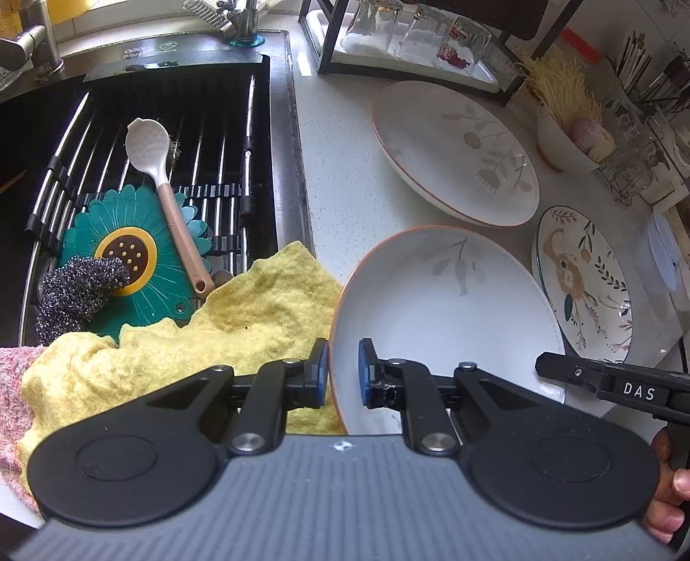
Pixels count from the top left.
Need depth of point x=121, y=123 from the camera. about 12.2 in
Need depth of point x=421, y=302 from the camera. about 8.2 in
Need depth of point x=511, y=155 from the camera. about 12.2 in
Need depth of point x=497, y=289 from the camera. about 8.6 in
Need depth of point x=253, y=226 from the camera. about 9.8 in
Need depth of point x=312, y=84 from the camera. about 12.0 in
